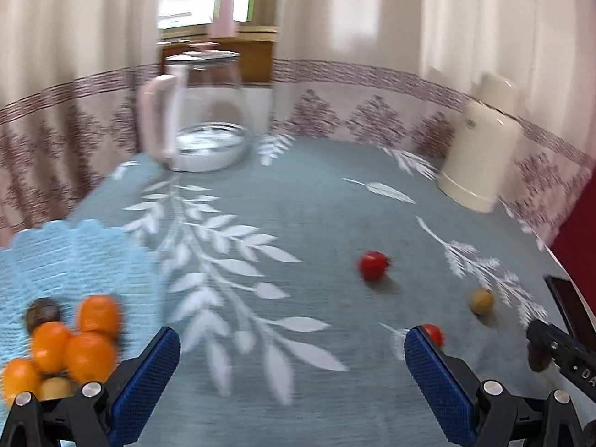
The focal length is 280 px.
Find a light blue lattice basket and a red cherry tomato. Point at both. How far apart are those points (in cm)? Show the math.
Light blue lattice basket: at (67, 264), depth ≈ 21.2 cm
Red cherry tomato: at (373, 264), depth ≈ 26.4 cm
Gap across the image ≈ 29.7 cm
Depth gap = 26.4 - 21.2 = 5.2 cm
Straight-line distance = √(gap across the image² + depth gap²) = √(29.7² + 5.2²) = 30.2 cm
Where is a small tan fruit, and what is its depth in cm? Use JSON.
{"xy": [482, 301], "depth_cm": 23.7}
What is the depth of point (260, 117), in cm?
59.5
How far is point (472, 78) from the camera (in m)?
0.485
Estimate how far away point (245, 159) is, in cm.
46.6
